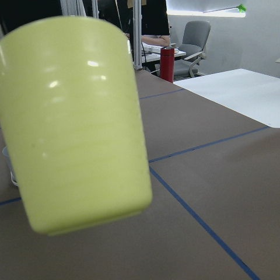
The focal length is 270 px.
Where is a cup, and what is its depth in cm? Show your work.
Pixel: (70, 116)
Edge pixels: (49, 18), (96, 224)
Apparent size = √((96 − 49)² + (224 − 18)²) = 211 px
Real size ≈ 10.4 cm
Depth = focal length × real size / apparent size = 270 × 10.4 / 211 = 13.3 cm
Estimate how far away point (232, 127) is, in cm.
77.7
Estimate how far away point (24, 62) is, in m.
0.14
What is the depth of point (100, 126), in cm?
13.2
